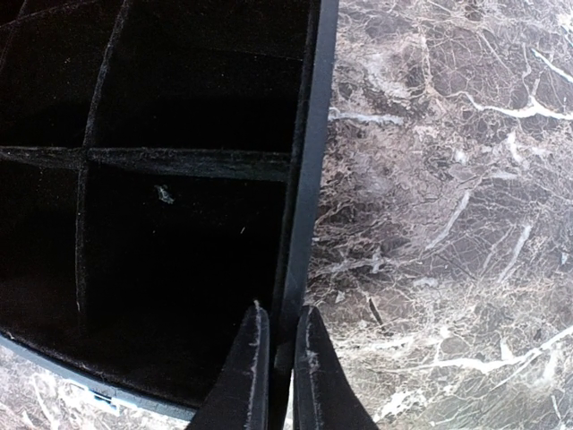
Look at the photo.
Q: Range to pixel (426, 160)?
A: That's 15.1 centimeters.
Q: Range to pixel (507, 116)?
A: That's 14.7 centimeters.
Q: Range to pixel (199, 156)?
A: That's 9.6 centimeters.
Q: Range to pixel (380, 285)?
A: That's 15.3 centimeters.
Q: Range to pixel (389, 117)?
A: That's 15.2 centimeters.
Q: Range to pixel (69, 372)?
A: That's 8.4 centimeters.
